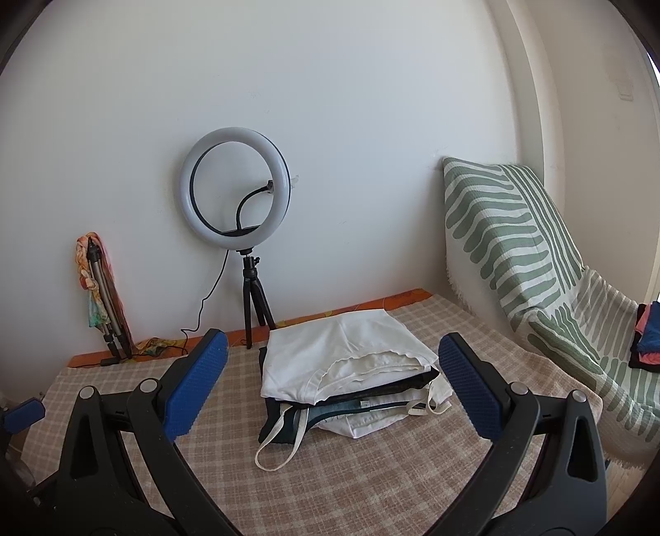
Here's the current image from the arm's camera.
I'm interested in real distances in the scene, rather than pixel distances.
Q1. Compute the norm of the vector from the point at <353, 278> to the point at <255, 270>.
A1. Close to 27.9 centimetres.

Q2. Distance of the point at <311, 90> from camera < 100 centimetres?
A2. yep

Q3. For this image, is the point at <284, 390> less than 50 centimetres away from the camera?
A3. yep

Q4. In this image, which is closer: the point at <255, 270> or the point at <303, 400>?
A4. Pretty sure it's the point at <303, 400>.

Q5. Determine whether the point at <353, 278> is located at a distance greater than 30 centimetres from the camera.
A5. yep

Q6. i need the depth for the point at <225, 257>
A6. Somewhere near 56.2 centimetres.

